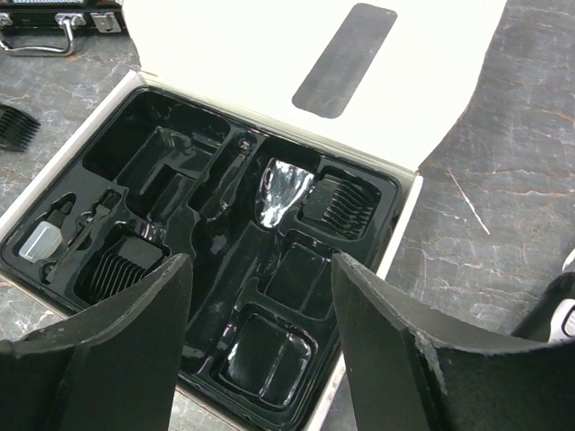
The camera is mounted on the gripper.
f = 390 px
the black tray at (x=181, y=157) sideways correction - left 78 mm
the black comb attachment at (x=5, y=127) left-right relation to gripper - left
TCP approach distance the black tray at (x=181, y=157) - 192 mm
the black comb attachment at (x=5, y=127) z distance from camera - 398 mm
